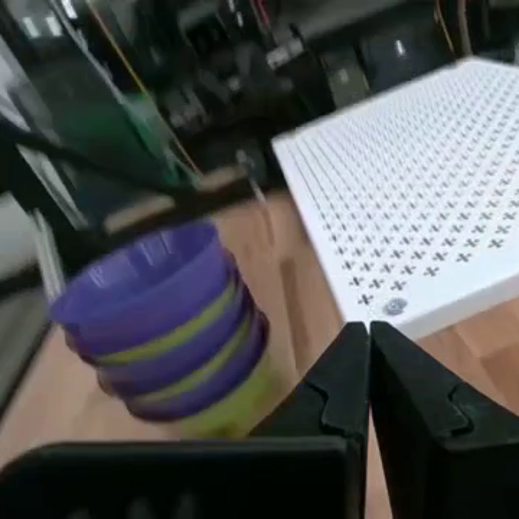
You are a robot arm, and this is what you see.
Input: Tell me the sideways offset of the top bowl located at [147, 296] relative to the end effector.
1: 11.2 centimetres to the left
2: 11.2 centimetres to the right
Output: 1: 11.2 centimetres to the left
Input: how far do the fingers have to go forward to get to the top bowl located at [147, 296]
1: 28.6 centimetres
2: 14.4 centimetres
Output: 2: 14.4 centimetres
